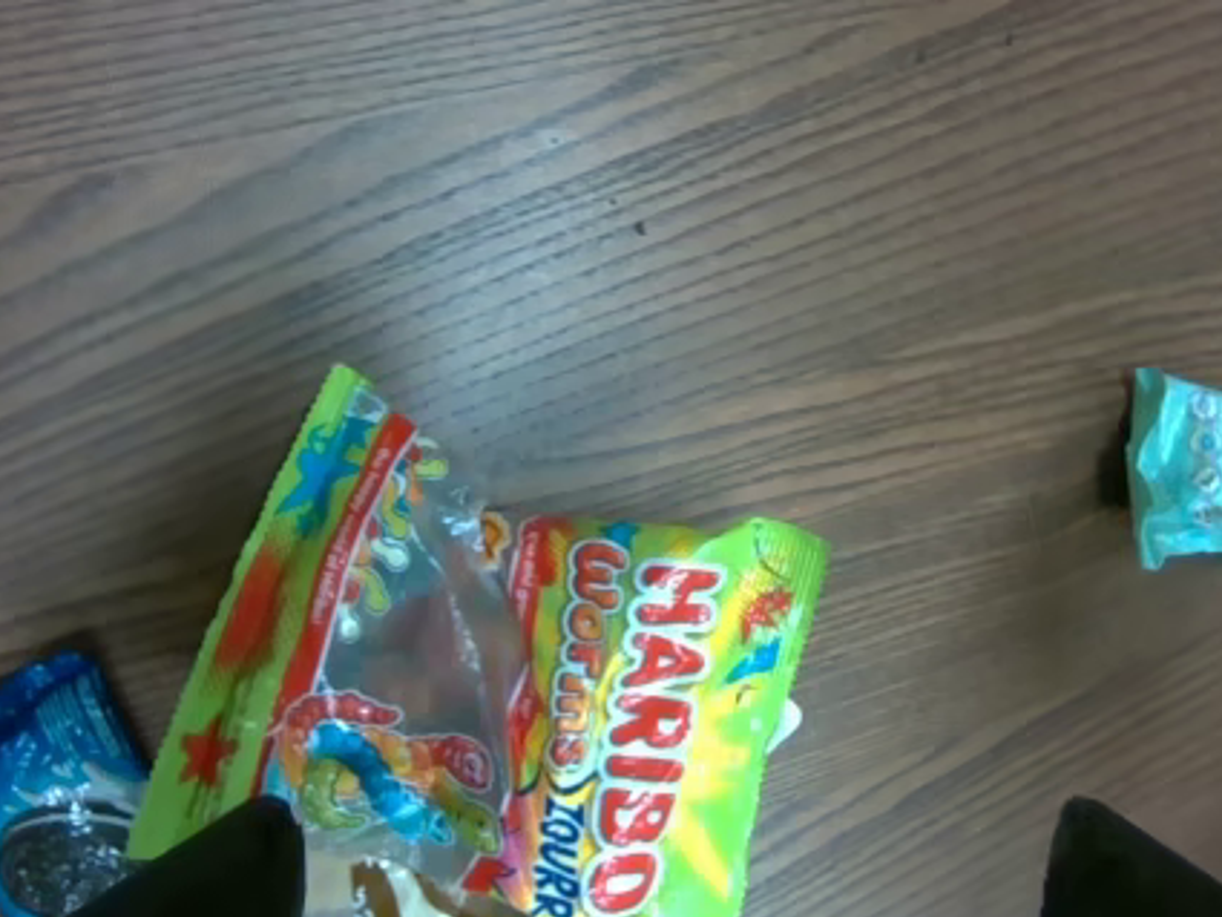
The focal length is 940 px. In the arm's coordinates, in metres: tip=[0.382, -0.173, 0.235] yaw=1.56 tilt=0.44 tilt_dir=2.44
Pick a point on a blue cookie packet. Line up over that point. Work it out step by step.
Blue cookie packet: at (21, 751)
Spot straight below the gripper: (475, 561)
Error right in the image: about -0.131 m
Error up in the image: about -0.058 m
Image right, in the arm's axes = (cos(yaw), sin(yaw)) = (cos(1.56), sin(1.56)) = (0.011, 1.000)
Image up, in the arm's axes = (-sin(yaw), cos(yaw)) = (-1.000, 0.011)
Move = error right * image right + error up * image up = -0.131 * (0.011, 1.000) + (-0.058) * (-1.000, 0.011) = (0.057, -0.132) m
New position = tip + move = (0.382, -0.173) + (0.057, -0.132) = (0.439, -0.305) m
Distance to move = sqrt(0.057^2 + (-0.132)^2) = 0.144 m
Lined up before moving (within 0.02 m)? 0.144 >= 0.02, so no
